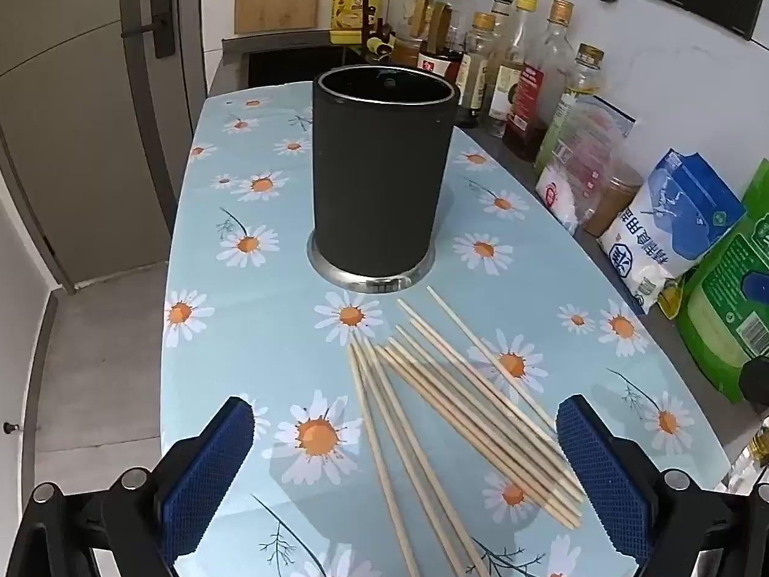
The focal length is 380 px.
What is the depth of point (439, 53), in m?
0.568
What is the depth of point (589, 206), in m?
0.390
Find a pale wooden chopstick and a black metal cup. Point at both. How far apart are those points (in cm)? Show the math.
Pale wooden chopstick: pixel (353, 362), depth ≈ 26.9 cm
Black metal cup: pixel (383, 124), depth ≈ 21.6 cm
Offset across the image ≈ 15.5 cm
Depth offset = 26.9 - 21.6 = 5.3 cm
Straight-line distance = sqrt(offset across the image^2 + depth offset^2) = sqrt(15.5^2 + 5.3^2) = 16.4 cm
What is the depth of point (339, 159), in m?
0.242
